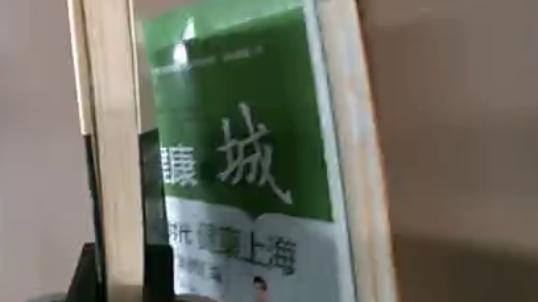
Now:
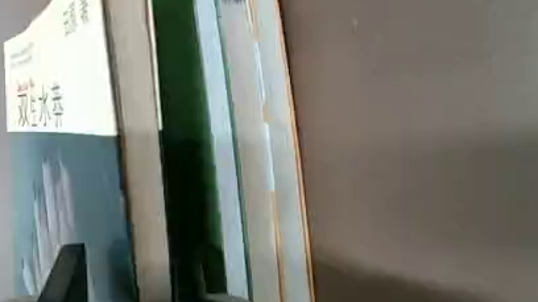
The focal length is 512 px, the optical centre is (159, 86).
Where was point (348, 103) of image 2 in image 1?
[417, 77]
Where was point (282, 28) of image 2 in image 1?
[359, 19]
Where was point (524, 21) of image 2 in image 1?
out of view
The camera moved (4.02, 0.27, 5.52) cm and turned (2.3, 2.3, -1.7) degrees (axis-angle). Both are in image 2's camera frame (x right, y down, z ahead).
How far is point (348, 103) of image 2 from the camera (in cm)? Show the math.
In image 1: (417, 77)
Lens distortion: small
Without the rotation = (417, 77) rotated by (-2.3, -2.3, 1.7) degrees = (392, 105)
Disparity in x = 392 − 348 = 44 px
Pixels from centre = 392 − 159 = 233 px
Depth = (focal length × move right − pixels from centre × move ahead) / disparity = (512 × 4.02 − 233 × 5.52) / 44 = (2058.24 − 1286.16) / 44 = 772.08 / 44 = 17.5 cm
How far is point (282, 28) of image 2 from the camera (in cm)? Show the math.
In image 1: (359, 19)
Lens distortion: small
Without the rotation = (359, 19) rotated by (-2.3, -2.3, 1.7) degrees = (336, 46)
Disparity in x = 336 − 282 = 54 px
Pixels from centre = 336 − 159 = 177 px
Depth = (focal length × move right − pixels from centre × move ahead) / disparity = (512 × 4.02 − 177 × 5.52) / 54 = (2058.24 − 977.04) / 54 = 1081.2 / 54 = 20.0 cm
